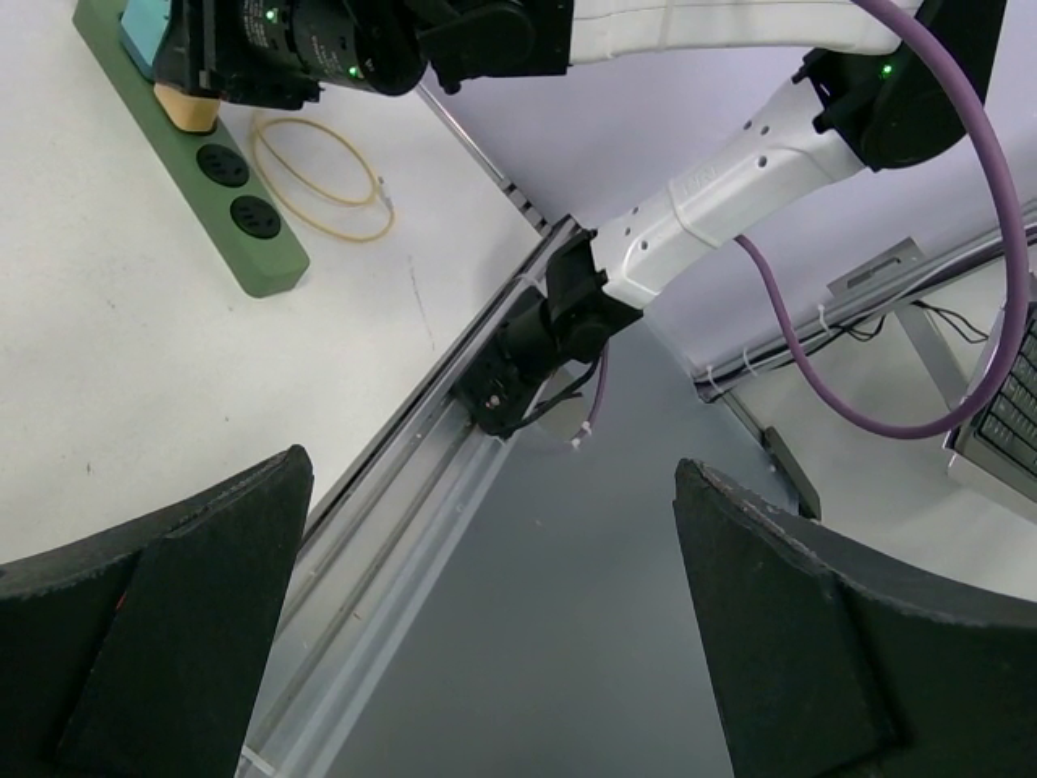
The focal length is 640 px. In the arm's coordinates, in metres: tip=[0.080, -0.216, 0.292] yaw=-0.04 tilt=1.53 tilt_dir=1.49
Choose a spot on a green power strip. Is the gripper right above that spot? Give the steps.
Green power strip: at (268, 266)
Where the gripper would land: (141, 667)
Offset right in the picture ≈ -0.013 m, after correcting for the viewing angle (in raw pixels, the point is right of the landing spot)
Offset up in the picture ≈ 0.261 m
Picture right, in the arm's axes = (cos(yaw), sin(yaw)) = (cos(-0.04), sin(-0.04)) = (0.999, -0.040)
Picture up, in the arm's axes = (-sin(yaw), cos(yaw)) = (0.040, 0.999)
Move = offset right × picture right + offset up × picture up = -0.013 × (0.999, -0.040) + 0.261 × (0.040, 0.999) = (-0.003, 0.261) m
Target = tip + move = (0.080, -0.216) + (-0.003, 0.261) = (0.077, 0.045) m
Length of the move = √((-0.003)² + 0.261²) = 0.261 m
Lined up (within 0.02 m)? 0.261 ≥ 0.02, so no
